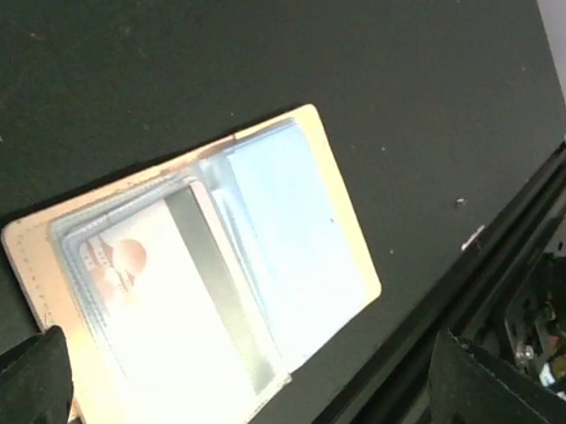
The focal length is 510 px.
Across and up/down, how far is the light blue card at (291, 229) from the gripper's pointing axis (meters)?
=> 0.017m to the right, 0.043m down.
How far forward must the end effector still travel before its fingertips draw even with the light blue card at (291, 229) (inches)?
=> ~4.8in.
